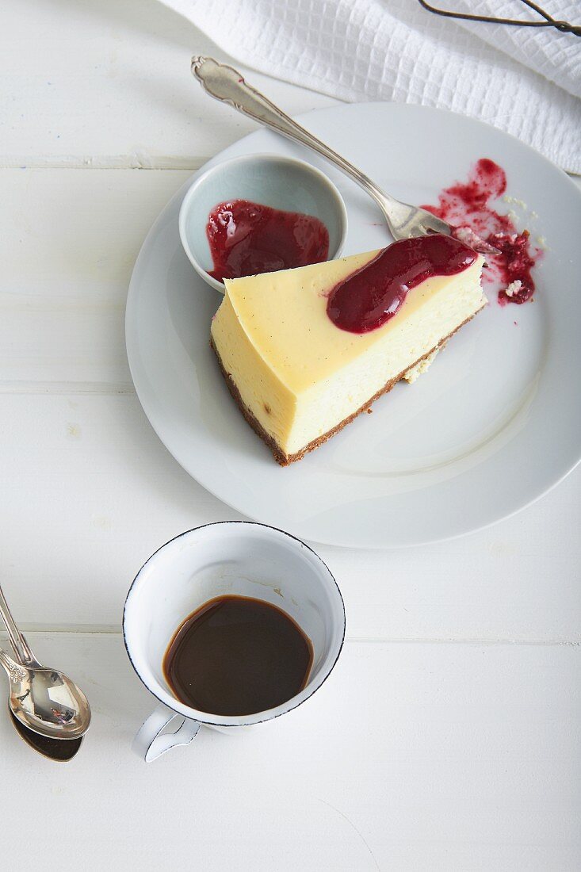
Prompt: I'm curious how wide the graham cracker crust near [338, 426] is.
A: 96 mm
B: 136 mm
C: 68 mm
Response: C

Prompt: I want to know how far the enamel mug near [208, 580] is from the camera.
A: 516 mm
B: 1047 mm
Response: A

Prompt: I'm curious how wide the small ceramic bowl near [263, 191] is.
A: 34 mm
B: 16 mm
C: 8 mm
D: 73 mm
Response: D

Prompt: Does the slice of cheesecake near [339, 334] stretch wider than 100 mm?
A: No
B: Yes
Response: A

